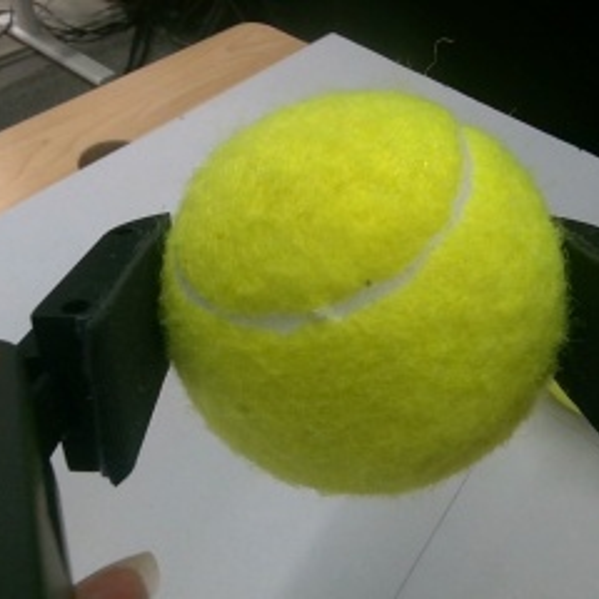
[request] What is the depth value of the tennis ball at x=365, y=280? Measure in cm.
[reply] roughly 7.3 cm
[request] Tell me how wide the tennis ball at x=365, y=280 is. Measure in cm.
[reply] roughly 6.6 cm
